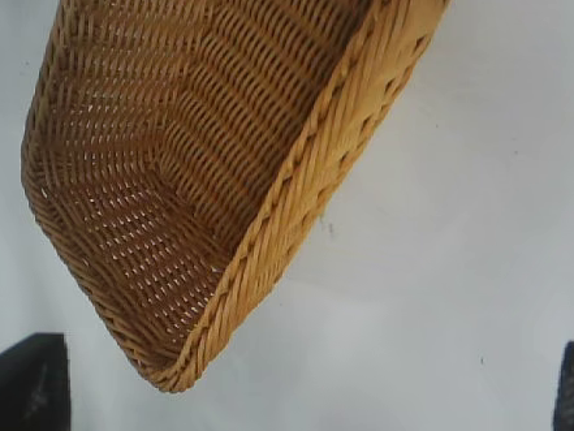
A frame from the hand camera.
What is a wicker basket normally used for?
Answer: Holding and carrying items
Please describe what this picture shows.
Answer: The picture shows an empty brown woven basket resting on a plain white surface, with dark gripper parts visible at the lower left and right edges.
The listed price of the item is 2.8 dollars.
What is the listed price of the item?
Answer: 2.8 dollars
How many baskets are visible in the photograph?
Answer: There is one basket visible.
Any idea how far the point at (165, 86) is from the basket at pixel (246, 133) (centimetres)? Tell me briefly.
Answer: Just about 6.5 cm.
